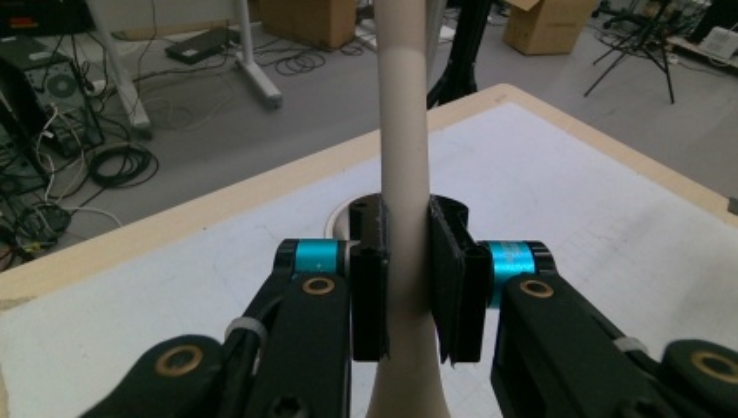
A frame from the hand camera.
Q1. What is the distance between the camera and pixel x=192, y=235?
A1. 16.6 inches.

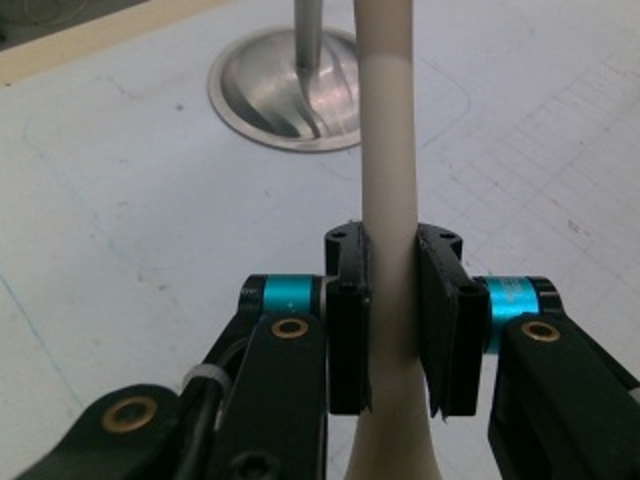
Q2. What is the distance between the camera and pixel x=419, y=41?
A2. 14.7 inches.

